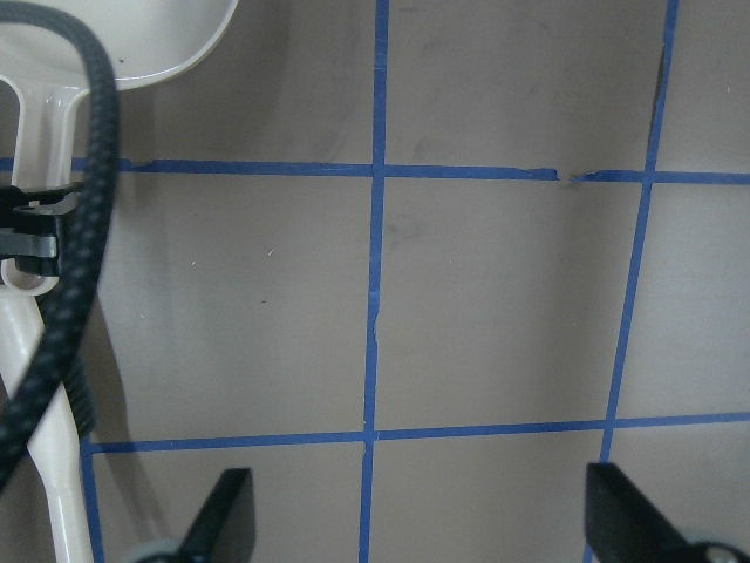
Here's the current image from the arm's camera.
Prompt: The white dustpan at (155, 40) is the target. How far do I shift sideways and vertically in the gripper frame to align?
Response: left: 6.8in; up: 8.3in

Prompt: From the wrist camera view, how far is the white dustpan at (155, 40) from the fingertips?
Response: 14.5in

